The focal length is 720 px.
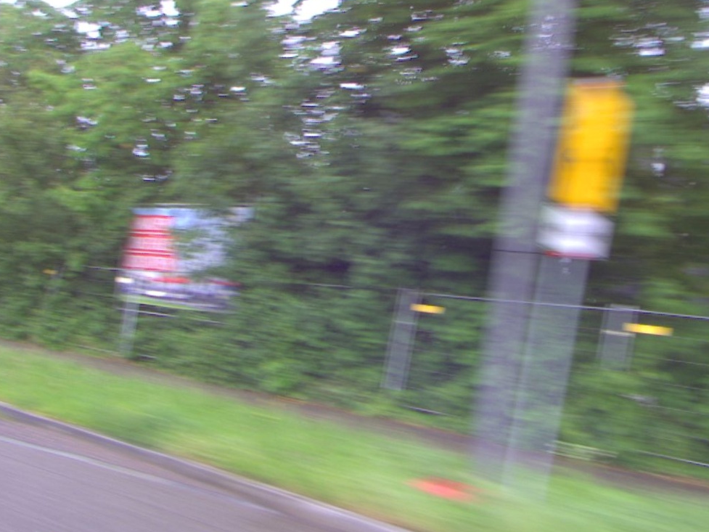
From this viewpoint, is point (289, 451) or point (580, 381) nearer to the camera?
point (289, 451)

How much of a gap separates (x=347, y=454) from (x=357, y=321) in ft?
16.6

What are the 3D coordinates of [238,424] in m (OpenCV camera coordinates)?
(-1.21, 1.60, 7.42)

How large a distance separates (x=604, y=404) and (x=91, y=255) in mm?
13098

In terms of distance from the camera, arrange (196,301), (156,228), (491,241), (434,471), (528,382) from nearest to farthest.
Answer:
1. (434,471)
2. (528,382)
3. (491,241)
4. (196,301)
5. (156,228)

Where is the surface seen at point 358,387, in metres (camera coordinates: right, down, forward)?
(0.08, 1.97, 11.96)

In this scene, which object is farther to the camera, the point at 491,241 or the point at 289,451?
the point at 491,241

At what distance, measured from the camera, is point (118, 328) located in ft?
55.1

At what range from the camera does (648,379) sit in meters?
10.2

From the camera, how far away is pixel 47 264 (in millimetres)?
18340

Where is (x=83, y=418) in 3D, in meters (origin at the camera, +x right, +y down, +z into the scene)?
(-2.99, 1.63, 7.96)

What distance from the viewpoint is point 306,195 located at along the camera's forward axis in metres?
12.3

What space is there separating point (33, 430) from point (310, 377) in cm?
550

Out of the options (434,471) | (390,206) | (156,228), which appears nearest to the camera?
(434,471)

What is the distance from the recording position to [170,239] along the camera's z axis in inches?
660

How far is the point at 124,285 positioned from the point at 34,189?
3519 mm

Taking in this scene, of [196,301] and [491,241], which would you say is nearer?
[491,241]

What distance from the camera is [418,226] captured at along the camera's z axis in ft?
42.3

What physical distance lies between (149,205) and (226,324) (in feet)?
17.0

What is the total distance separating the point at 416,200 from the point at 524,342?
2.65m

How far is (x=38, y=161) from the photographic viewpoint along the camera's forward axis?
1897 cm

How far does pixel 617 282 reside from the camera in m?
12.4

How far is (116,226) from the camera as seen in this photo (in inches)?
681
